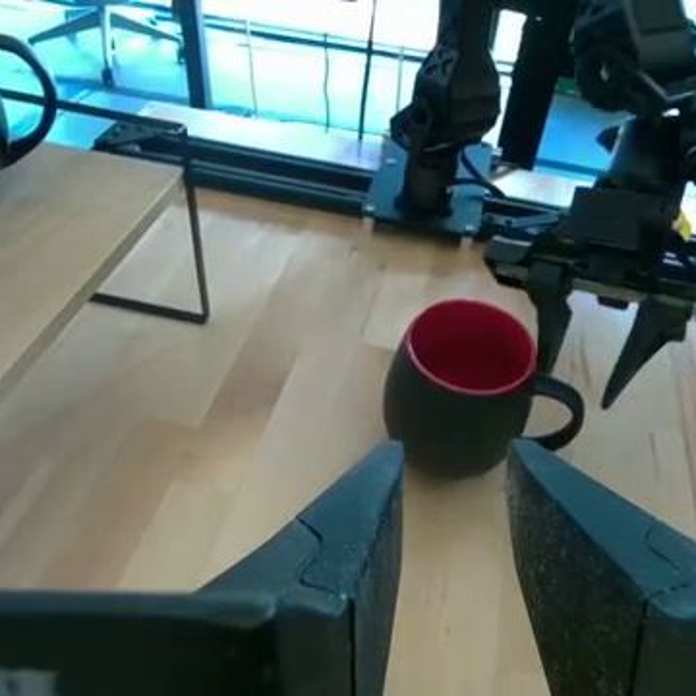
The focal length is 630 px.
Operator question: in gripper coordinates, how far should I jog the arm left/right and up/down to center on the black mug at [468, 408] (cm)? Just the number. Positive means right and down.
(3.5, 11.0)

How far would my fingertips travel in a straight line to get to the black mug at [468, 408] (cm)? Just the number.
28.4

